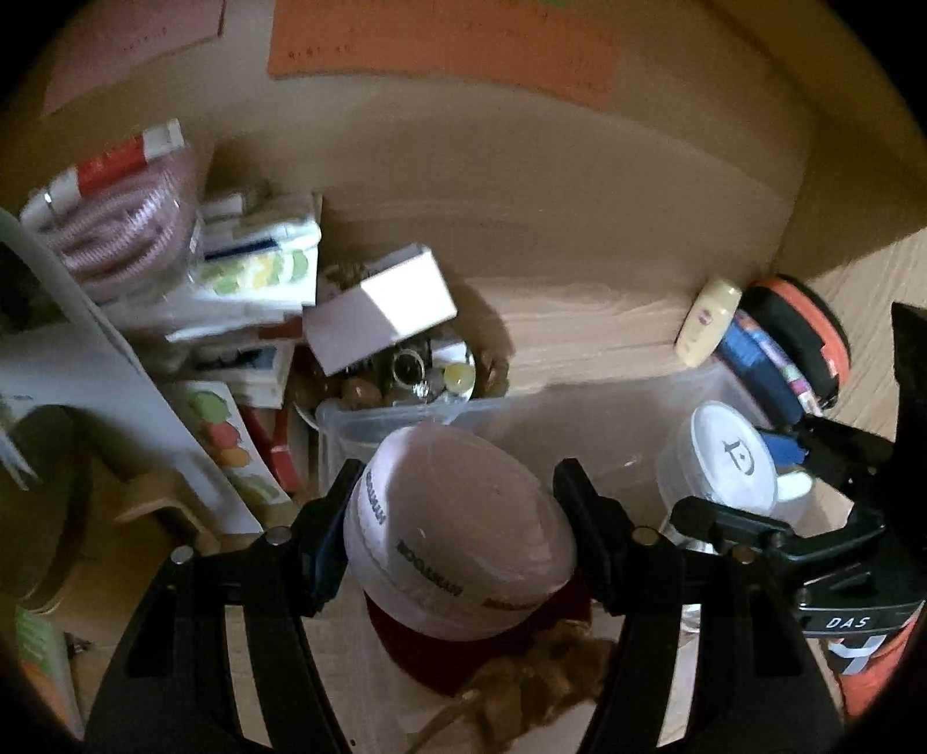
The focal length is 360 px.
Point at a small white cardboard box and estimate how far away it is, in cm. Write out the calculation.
Location: (379, 310)
Edges: (361, 280), (391, 346)
Apparent size = sqrt((391 - 361)**2 + (346 - 280)**2) = 72 px
Physical size ~ 3.4 cm
Depth = focal length * physical size / apparent size = 360 * 3.4 / 72 = 17.0 cm
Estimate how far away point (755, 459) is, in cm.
12.4
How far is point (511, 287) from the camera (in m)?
0.256
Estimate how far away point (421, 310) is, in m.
0.163
